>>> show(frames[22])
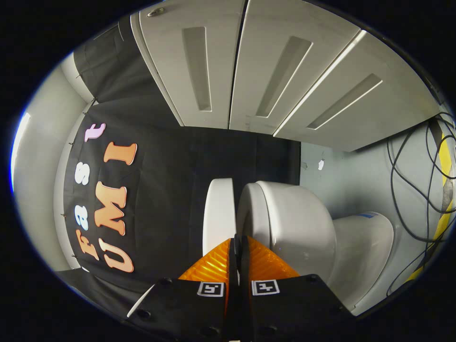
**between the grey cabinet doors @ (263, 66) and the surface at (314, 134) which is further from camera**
surface at (314, 134)

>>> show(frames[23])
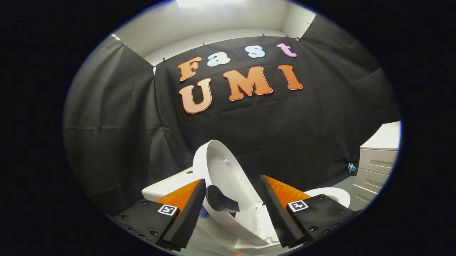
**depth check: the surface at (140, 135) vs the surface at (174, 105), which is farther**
surface at (174, 105)

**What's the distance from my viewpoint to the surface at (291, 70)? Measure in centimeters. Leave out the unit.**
86.8

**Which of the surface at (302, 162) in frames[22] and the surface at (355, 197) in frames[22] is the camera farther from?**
surface at (302, 162) in frames[22]

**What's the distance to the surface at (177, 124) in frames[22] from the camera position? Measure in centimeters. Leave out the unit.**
95.3

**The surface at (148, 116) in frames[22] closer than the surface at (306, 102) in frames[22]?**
No

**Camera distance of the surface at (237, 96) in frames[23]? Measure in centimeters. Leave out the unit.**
91.0

